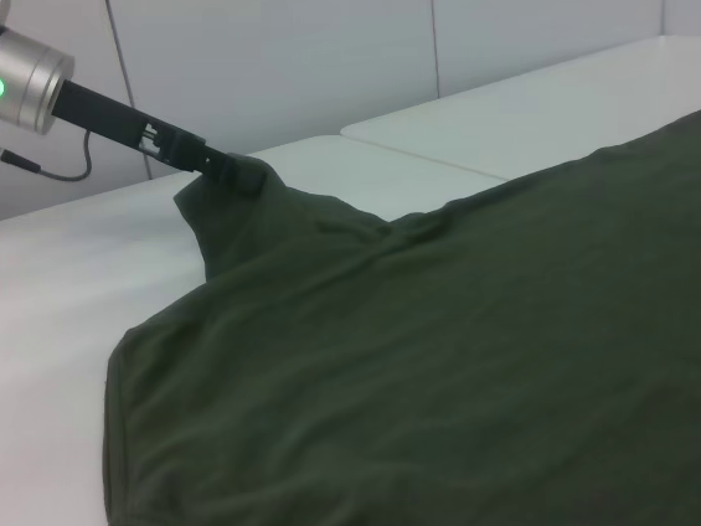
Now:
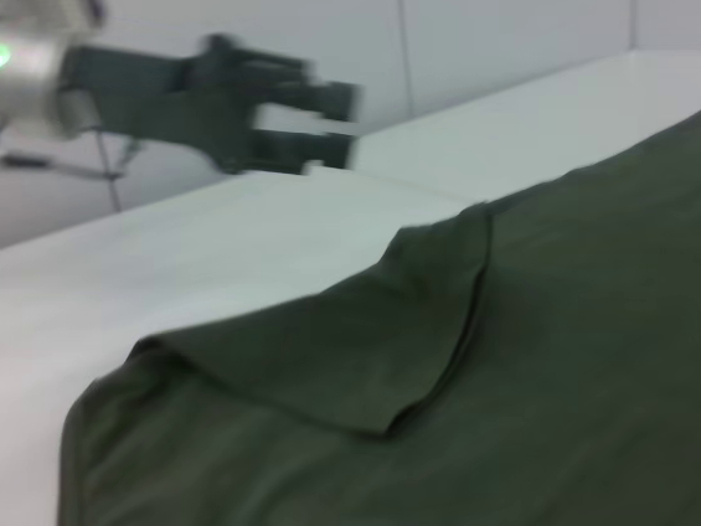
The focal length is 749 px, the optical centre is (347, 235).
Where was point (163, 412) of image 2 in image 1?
[199, 360]
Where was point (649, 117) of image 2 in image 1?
[676, 101]
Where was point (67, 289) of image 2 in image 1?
[104, 249]
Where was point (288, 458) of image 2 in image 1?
[318, 403]
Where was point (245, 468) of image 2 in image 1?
[277, 410]
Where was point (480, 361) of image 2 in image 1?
[502, 323]
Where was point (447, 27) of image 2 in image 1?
[477, 8]
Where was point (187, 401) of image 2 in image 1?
[222, 350]
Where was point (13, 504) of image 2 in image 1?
[59, 437]
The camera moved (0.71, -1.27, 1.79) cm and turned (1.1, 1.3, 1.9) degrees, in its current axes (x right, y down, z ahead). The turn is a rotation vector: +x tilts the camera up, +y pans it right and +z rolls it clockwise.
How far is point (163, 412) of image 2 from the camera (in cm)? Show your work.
Match in image 1: (199, 360)
Lens distortion: small
With the camera's turn undone = (199, 360) rotated by (-1.1, -1.3, -1.9) degrees = (185, 381)
Shift in y = 381 − 412 = -31 px
Pixels from centre = 381 − 235 = 146 px
Depth = (focal length × move down − pixels from centre × move ahead) / shift = (749 × (-1.27) − 146 × 1.79) / (-31) = (-951.23 − 261.34) / (-31) = -1212.57 / (-31) = 39.1 cm
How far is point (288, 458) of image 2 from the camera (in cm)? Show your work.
Match in image 1: (318, 403)
Lens distortion: small
With the camera's turn undone = (318, 403) rotated by (-1.1, -1.3, -1.9) degrees = (307, 420)
Shift in y = 420 − 458 = -38 px
Pixels from centre = 420 − 235 = 185 px
Depth = (focal length × move down − pixels from centre × move ahead) / shift = (749 × (-1.27) − 185 × 1.79) / (-38) = (-951.23 − 331.15) / (-38) = -1282.38 / (-38) = 33.7 cm
